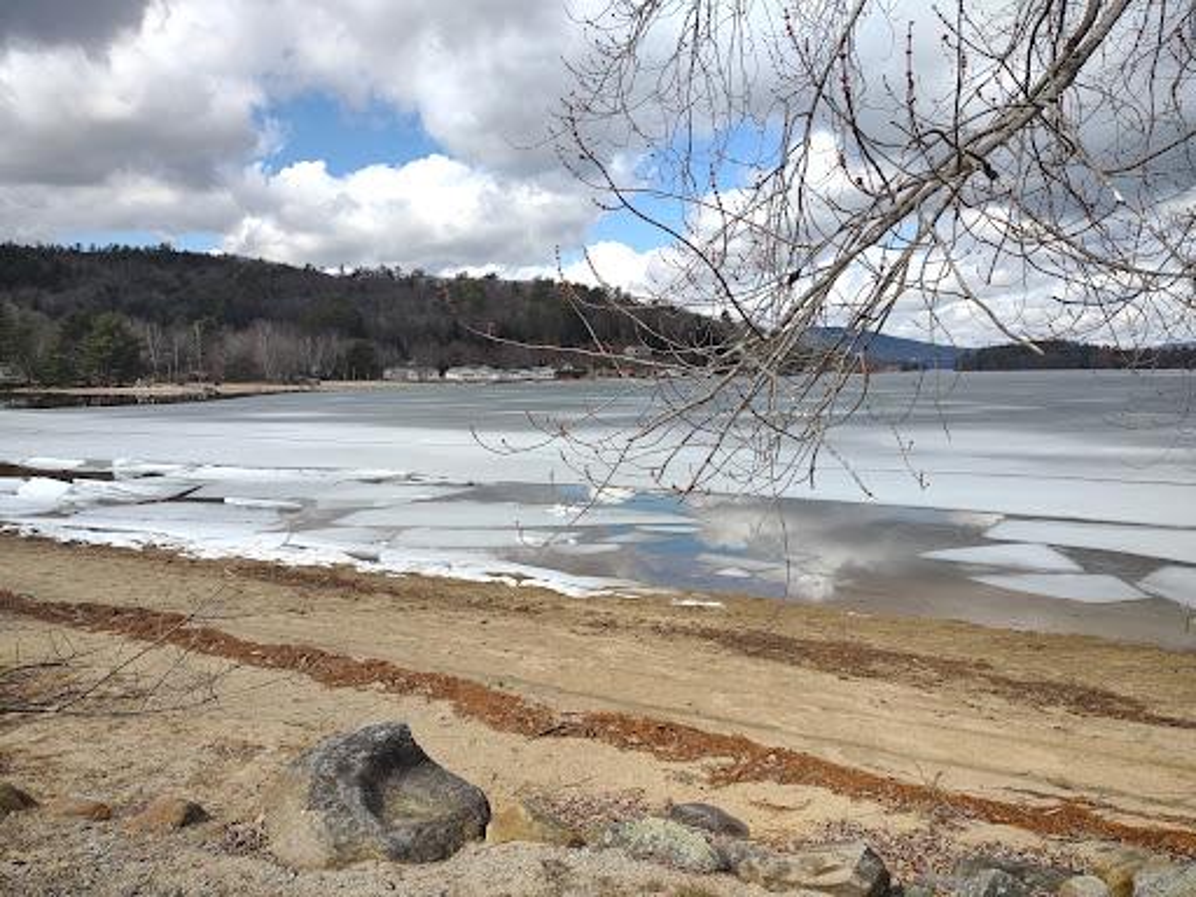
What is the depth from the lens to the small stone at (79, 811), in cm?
587.7
